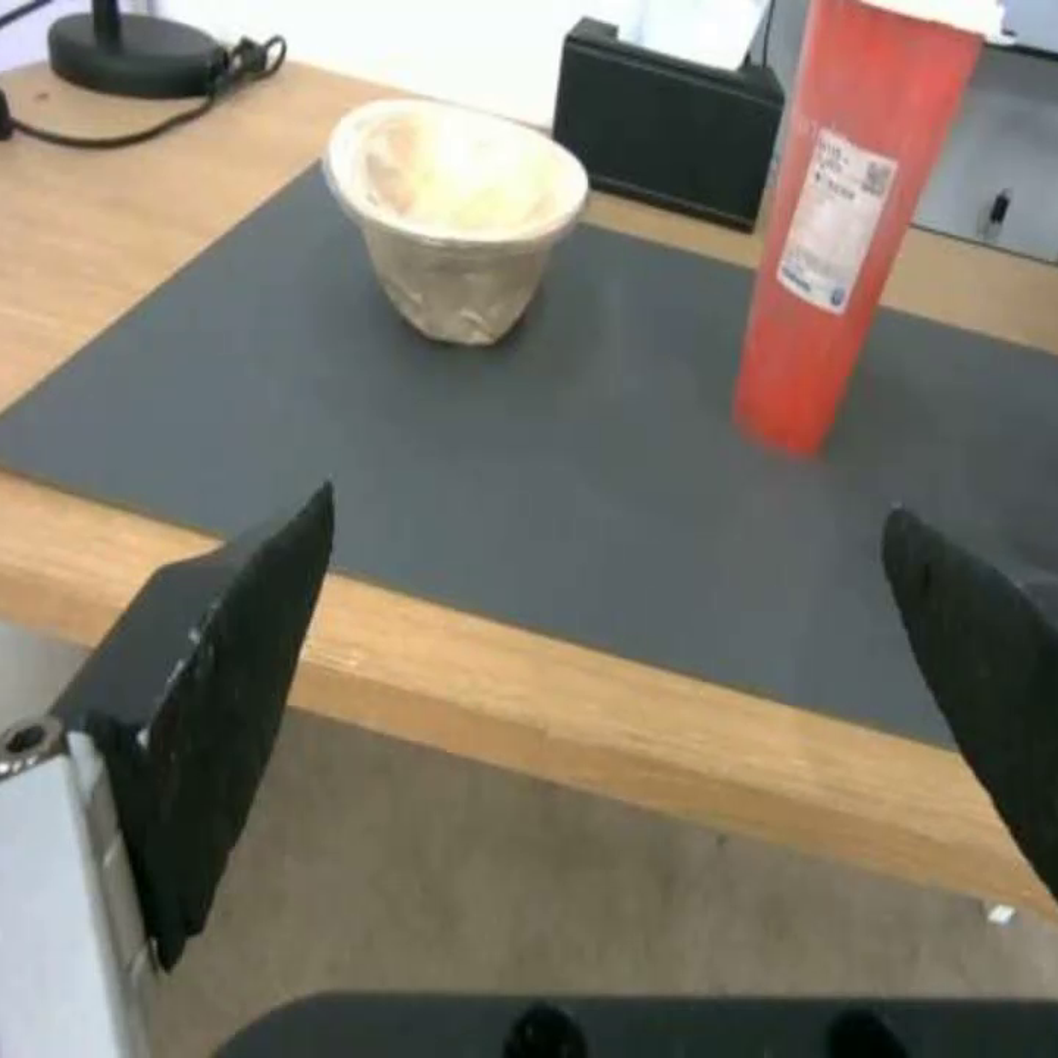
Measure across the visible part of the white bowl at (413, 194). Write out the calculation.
Real size ≈ 12.4 cm
Opposite edges: (328, 146), (543, 268)
Apparent size = √((543 − 328)² + (268 − 146)²) = 247 px
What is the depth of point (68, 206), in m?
0.44
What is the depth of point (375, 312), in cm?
42.2
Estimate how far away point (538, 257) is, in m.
0.38
